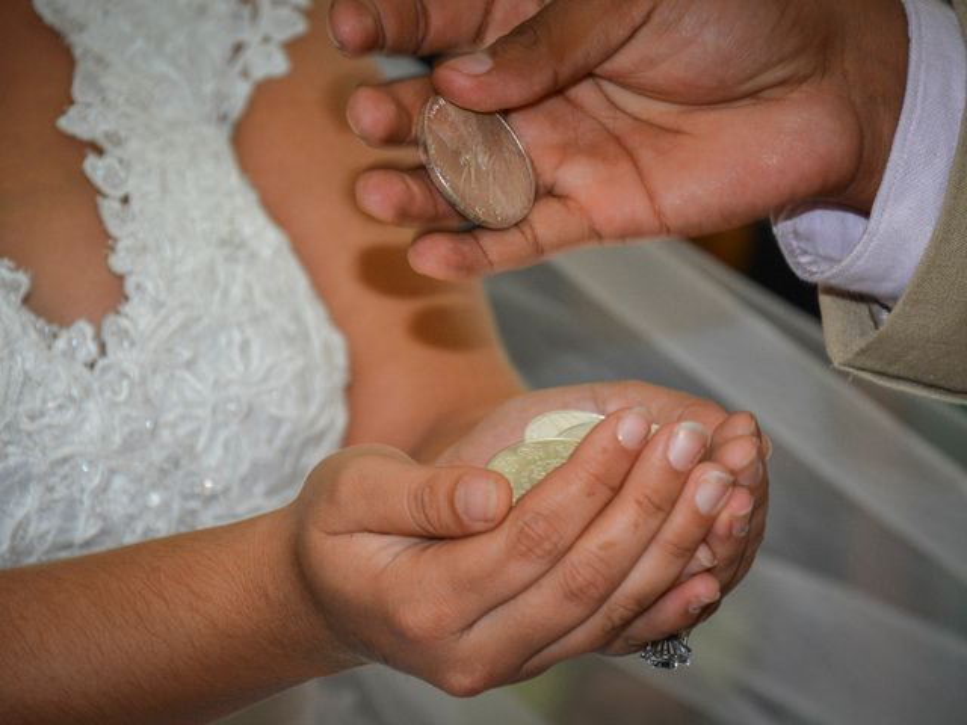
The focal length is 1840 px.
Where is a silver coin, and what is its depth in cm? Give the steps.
Pixel: (476, 163)
Edges: (426, 101), (522, 218)
Span in the image = √((522 - 426)² + (218 - 101)²) = 151 px
Real span ≈ 3.6 cm
Depth = focal length · real span / span in the image = 1840 · 3.6 / 151 = 43.9 cm
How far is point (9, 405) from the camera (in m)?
0.456
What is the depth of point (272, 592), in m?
0.419
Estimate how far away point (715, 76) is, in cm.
45.1
